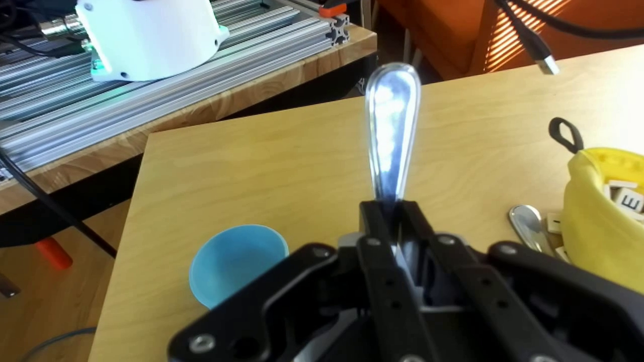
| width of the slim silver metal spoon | 2.0 cm |
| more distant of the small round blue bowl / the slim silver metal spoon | the small round blue bowl |
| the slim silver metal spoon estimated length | 6.0 cm |
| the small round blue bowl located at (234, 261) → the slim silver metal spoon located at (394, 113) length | 18.2 cm |
